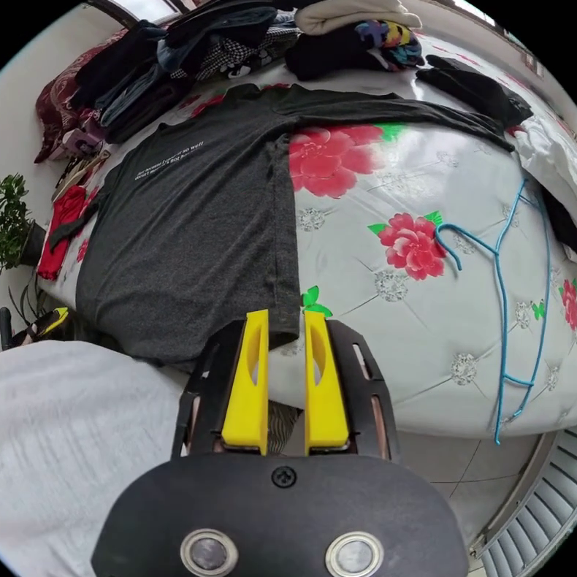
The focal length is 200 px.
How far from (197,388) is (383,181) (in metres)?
0.277

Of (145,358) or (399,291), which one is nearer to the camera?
(399,291)

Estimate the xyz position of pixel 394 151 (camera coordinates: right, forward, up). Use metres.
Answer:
(0.144, 0.231, 0.191)

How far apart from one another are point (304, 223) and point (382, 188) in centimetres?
10.6

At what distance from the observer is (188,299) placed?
0.239 m

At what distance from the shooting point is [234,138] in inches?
12.14

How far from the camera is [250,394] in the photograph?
6.7 cm

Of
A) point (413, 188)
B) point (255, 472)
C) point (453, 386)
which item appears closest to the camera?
point (255, 472)

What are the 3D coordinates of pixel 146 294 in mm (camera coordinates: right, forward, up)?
(-210, 262, -3)

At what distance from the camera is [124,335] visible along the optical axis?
0.266m

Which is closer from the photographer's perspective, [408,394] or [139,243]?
[408,394]

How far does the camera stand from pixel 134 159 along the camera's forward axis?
0.399 m

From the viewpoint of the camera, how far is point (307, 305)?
20.7 centimetres

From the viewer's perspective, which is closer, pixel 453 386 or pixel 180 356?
pixel 453 386

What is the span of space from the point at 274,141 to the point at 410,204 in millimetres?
208

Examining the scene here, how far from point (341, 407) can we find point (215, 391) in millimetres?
46

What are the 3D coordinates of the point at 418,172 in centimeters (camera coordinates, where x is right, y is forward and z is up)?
(16.7, 21.7, 15.5)

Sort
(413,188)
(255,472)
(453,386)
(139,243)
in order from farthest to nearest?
(139,243)
(413,188)
(453,386)
(255,472)

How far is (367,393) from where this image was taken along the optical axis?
67 mm

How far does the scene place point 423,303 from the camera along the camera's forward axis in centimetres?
18.0

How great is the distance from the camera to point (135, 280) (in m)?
0.278

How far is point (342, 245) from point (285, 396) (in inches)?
6.79

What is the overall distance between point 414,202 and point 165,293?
336 mm
